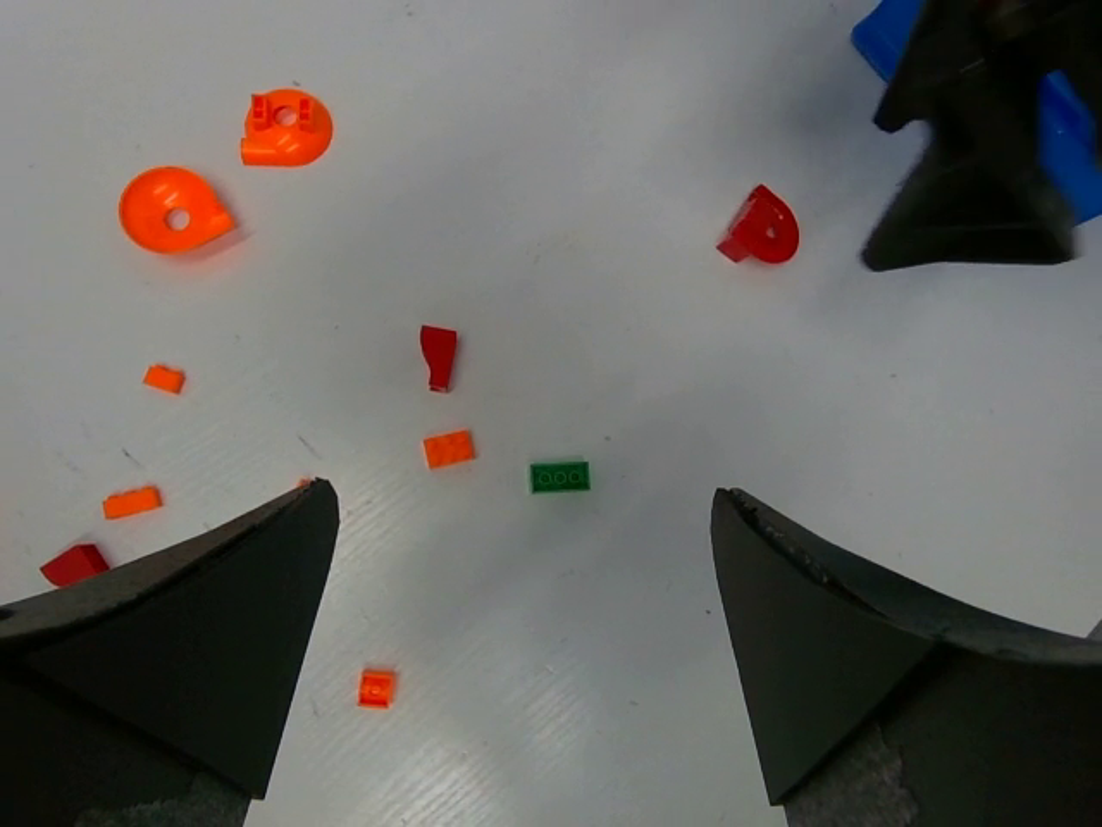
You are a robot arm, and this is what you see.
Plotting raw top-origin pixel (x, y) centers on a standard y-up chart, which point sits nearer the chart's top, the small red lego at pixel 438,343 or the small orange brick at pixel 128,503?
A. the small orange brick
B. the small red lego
A. the small orange brick
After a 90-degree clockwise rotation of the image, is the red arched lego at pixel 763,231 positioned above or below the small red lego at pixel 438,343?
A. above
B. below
B. below
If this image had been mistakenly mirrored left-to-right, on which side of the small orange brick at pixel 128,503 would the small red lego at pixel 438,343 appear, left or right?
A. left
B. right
A. left
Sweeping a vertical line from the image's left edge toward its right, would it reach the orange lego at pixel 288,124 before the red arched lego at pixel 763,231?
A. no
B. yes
B. yes
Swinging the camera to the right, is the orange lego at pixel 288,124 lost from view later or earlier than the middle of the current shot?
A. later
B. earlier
B. earlier
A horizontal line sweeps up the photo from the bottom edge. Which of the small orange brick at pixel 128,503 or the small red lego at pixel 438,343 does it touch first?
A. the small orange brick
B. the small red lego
A. the small orange brick
